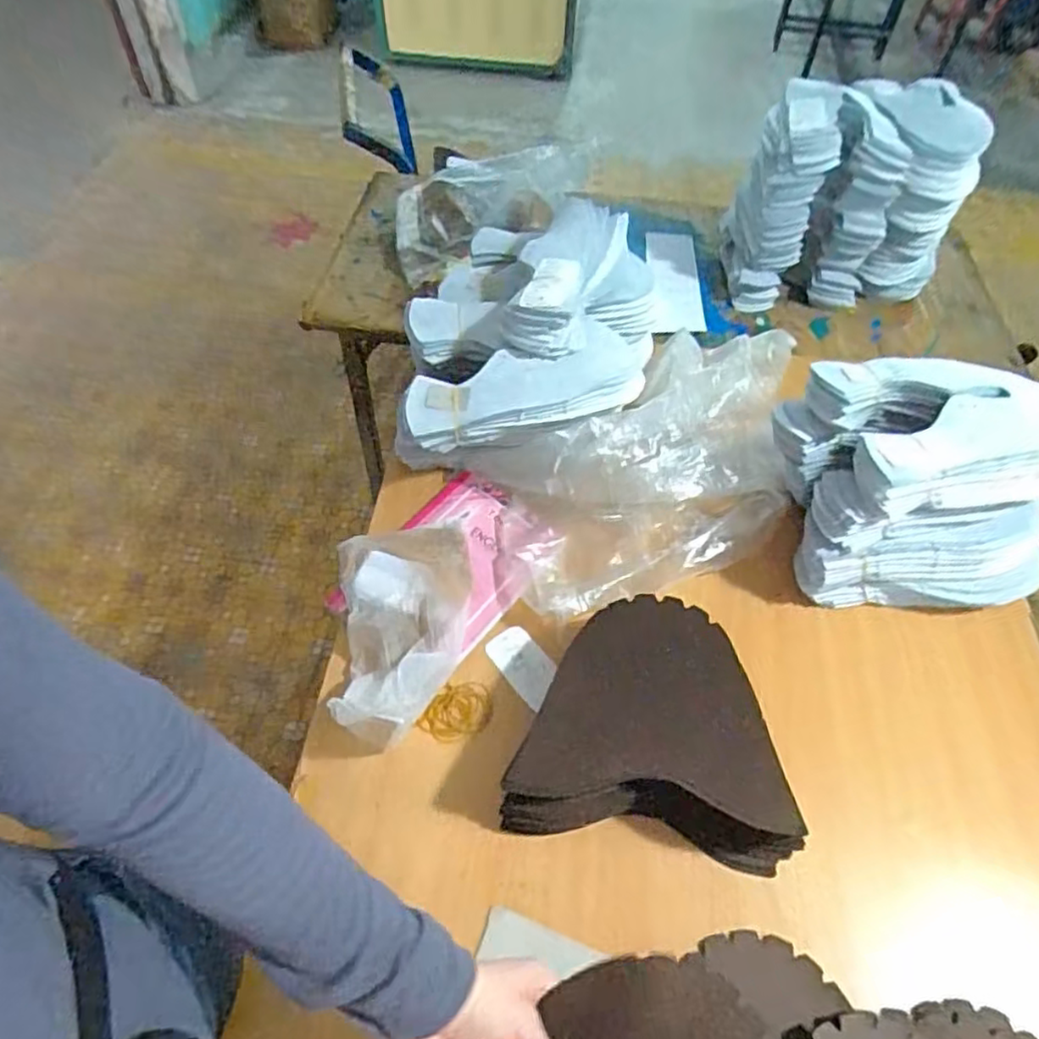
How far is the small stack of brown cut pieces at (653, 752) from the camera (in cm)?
66.9
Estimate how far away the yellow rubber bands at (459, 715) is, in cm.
73.0
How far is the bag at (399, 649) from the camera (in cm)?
74.4
